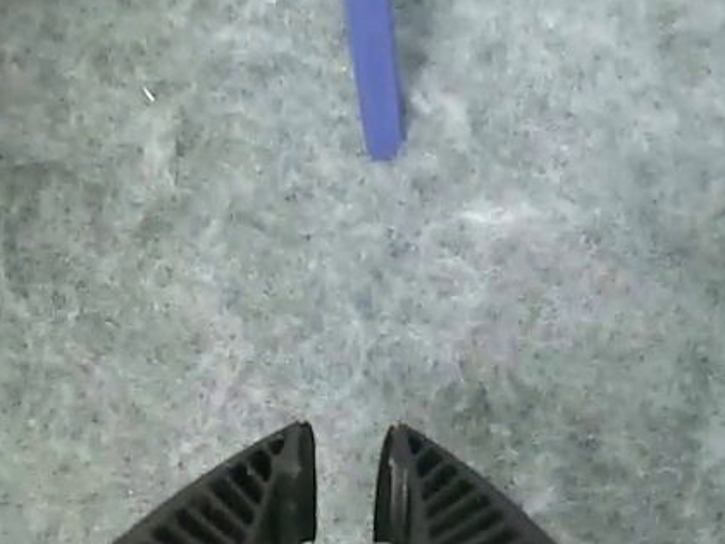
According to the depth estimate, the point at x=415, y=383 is 16.7 cm from the camera.
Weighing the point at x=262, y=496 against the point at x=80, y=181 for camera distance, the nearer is the point at x=262, y=496.
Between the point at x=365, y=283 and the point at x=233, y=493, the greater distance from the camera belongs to the point at x=365, y=283.
